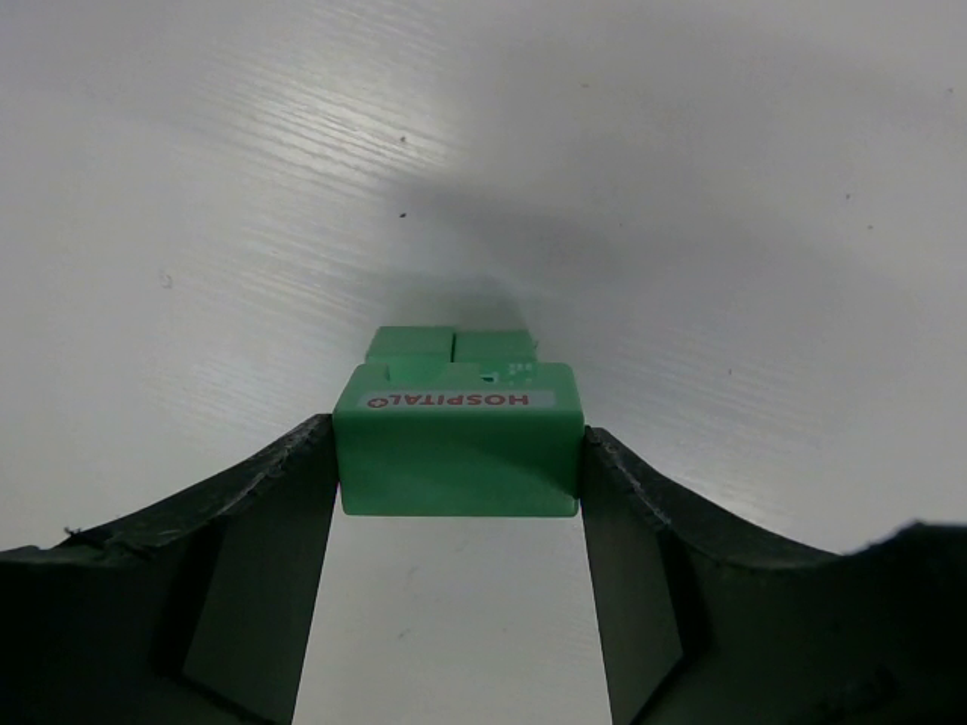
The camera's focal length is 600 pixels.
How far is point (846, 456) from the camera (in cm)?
25.6
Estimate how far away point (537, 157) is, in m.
0.21
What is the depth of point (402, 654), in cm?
29.4
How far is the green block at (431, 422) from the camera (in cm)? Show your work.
Actual size ~ 5.8 cm
Edge pixels: (334, 422), (582, 422)
Size in pixels = 582 - 334 = 248 px
Distance = focal length * actual size / size in pixels = 600 * 5.8 / 248 = 14.0 cm
